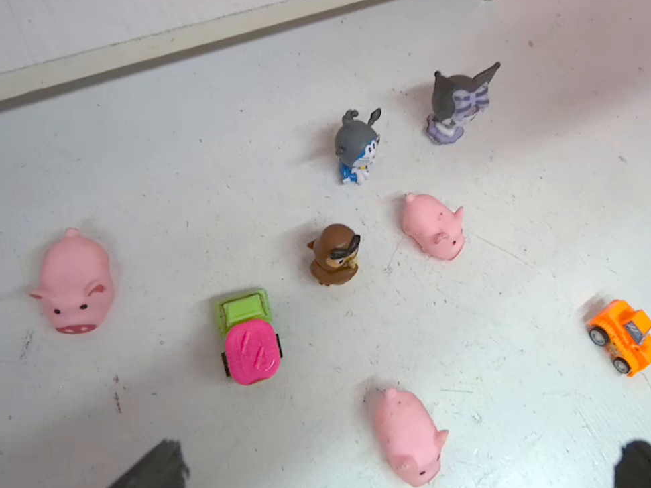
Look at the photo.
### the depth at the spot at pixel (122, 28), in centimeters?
26.5 cm or so.

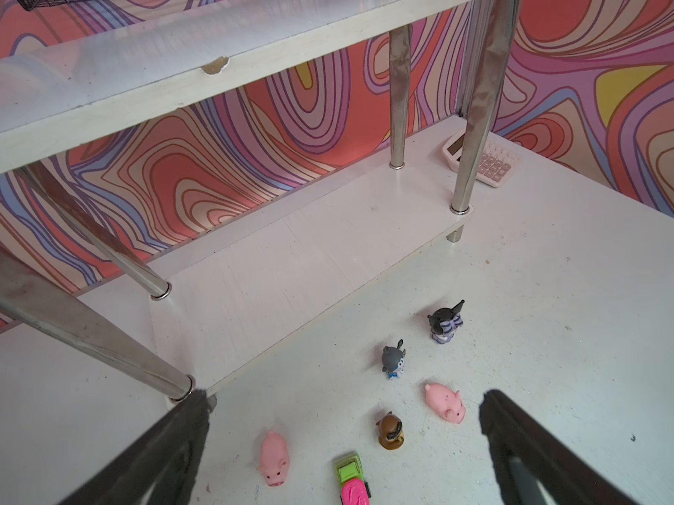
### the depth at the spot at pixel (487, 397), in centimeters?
9.3 cm or so.

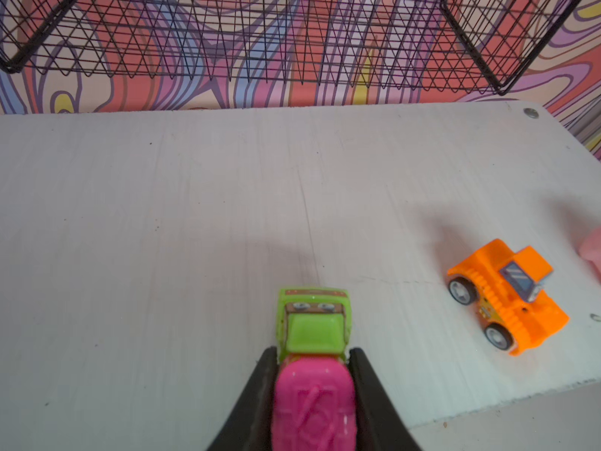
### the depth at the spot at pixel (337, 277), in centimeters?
12.9 cm or so.

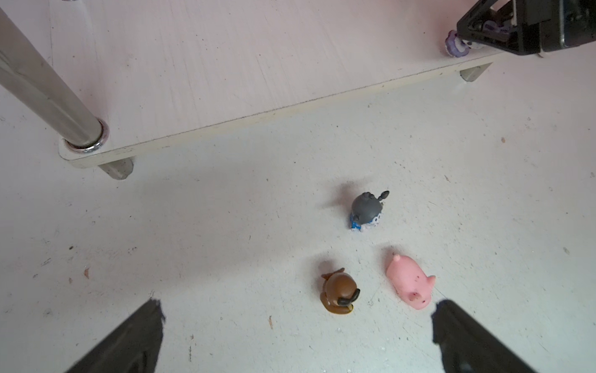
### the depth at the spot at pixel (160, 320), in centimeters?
10.1 cm or so.

